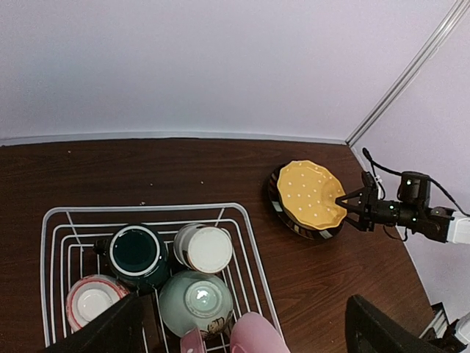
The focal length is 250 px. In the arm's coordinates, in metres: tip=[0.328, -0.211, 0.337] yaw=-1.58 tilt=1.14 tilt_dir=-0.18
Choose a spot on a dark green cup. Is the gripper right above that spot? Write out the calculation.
Dark green cup: at (136, 253)
Going straight down, the gripper lands at: (171, 338)
Gap right in the picture ≈ -0.068 m
Gap up in the picture ≈ 0.097 m
Picture right, in the arm's axes = (cos(yaw), sin(yaw)) = (cos(-1.58), sin(-1.58)) = (-0.009, -1.000)
Picture up, in the arm's axes = (-sin(yaw), cos(yaw)) = (1.000, -0.009)
Move = gap right × picture right + gap up × picture up = -0.068 × (-0.009, -1.000) + 0.097 × (1.000, -0.009) = (0.098, 0.067) m
Goal = tip + move = (0.328, -0.211) + (0.098, 0.067) = (0.426, -0.144) m
Distance to move = √(0.098² + 0.067²) = 0.119 m
Lined up (within 0.02 m)? 0.119 ≥ 0.02, so no
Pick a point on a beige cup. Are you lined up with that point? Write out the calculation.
Beige cup: at (203, 248)
Going straight down, the gripper lands at: (171, 338)
Gap right in the picture ≈ 0.019 m
Gap up in the picture ≈ 0.119 m
Picture right, in the arm's axes = (cos(yaw), sin(yaw)) = (cos(-1.58), sin(-1.58)) = (-0.009, -1.000)
Picture up, in the arm's axes = (-sin(yaw), cos(yaw)) = (1.000, -0.009)
Move = gap right × picture right + gap up × picture up = 0.019 × (-0.009, -1.000) + 0.119 × (1.000, -0.009) = (0.119, -0.020) m
Goal = tip + move = (0.328, -0.211) + (0.119, -0.020) = (0.447, -0.231) m
Distance to move = √(0.119² + (-0.020)²) = 0.121 m
Lined up (within 0.02 m)? 0.121 ≥ 0.02, so no
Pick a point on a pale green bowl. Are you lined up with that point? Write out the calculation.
Pale green bowl: at (194, 299)
Going straight down, the gripper lands at: (171, 338)
Gap right in the picture ≈ 0.020 m
Gap up in the picture ≈ 0.054 m
Picture right, in the arm's axes = (cos(yaw), sin(yaw)) = (cos(-1.58), sin(-1.58)) = (-0.009, -1.000)
Picture up, in the arm's axes = (-sin(yaw), cos(yaw)) = (1.000, -0.009)
Move = gap right × picture right + gap up × picture up = 0.020 × (-0.009, -1.000) + 0.054 × (1.000, -0.009) = (0.054, -0.020) m
Goal = tip + move = (0.328, -0.211) + (0.054, -0.020) = (0.382, -0.231) m
Distance to move = √(0.054² + (-0.020)²) = 0.058 m
Lined up (within 0.02 m)? 0.058 ≥ 0.02, so no
